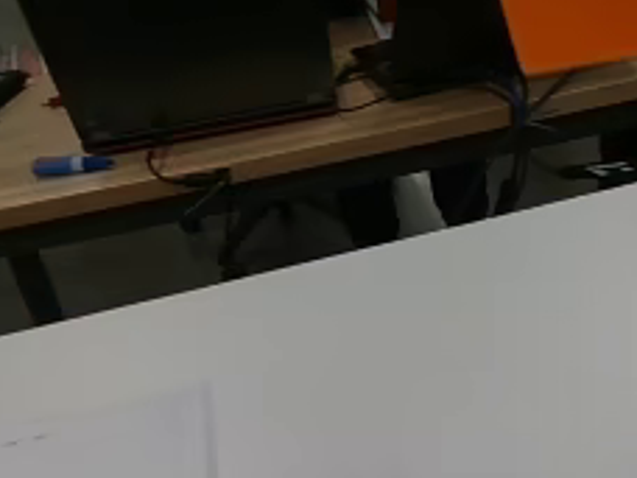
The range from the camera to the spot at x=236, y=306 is 23.6 inches.
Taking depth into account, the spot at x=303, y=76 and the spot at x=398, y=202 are 43.4 inches apart.
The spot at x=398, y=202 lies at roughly 87.5 inches from the camera.
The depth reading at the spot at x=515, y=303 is 21.5 inches.
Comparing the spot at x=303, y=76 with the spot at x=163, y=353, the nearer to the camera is the spot at x=163, y=353.
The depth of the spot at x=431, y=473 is 17.2 inches.
